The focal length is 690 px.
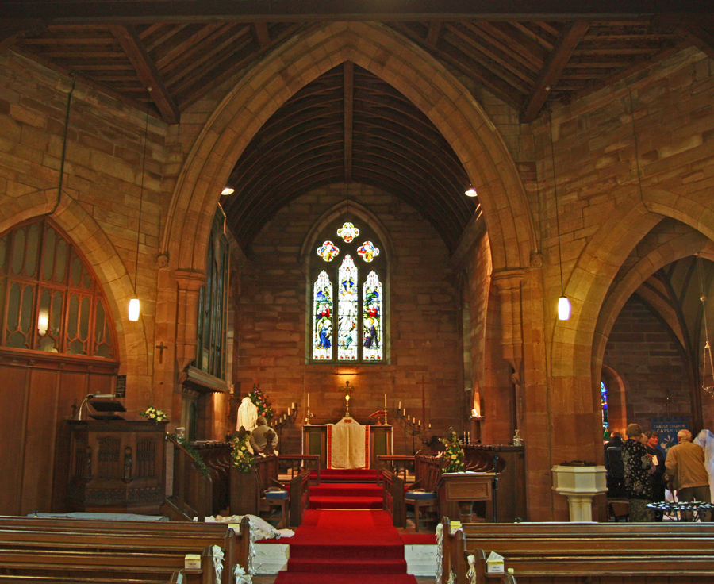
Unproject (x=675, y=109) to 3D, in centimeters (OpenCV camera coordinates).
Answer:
(343, -196, 739)

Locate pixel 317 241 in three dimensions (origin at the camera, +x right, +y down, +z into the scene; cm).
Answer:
(-93, -119, 1627)

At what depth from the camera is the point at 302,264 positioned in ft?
52.0

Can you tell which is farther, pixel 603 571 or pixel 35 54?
pixel 35 54

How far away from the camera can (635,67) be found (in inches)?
305

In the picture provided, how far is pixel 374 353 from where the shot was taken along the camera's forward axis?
15812 mm

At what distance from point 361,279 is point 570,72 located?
28.4 feet

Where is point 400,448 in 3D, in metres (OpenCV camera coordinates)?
(0.93, 3.39, 14.85)

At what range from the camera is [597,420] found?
837 cm

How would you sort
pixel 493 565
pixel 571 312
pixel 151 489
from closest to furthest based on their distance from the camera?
pixel 493 565
pixel 151 489
pixel 571 312

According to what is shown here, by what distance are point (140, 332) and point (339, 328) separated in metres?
7.85

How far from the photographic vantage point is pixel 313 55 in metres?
9.32

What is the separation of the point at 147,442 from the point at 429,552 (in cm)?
309

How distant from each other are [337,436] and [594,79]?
7714 mm

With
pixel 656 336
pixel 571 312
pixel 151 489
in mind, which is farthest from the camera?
pixel 656 336

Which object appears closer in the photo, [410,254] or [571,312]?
[571,312]

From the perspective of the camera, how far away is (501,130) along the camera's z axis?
929cm

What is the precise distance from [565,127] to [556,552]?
624 centimetres

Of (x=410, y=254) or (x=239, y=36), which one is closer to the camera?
(x=239, y=36)

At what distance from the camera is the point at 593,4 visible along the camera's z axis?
5.89 m

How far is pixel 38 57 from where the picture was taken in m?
7.65

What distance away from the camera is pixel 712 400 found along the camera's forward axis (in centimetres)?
1254

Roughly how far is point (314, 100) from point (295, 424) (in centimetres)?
694
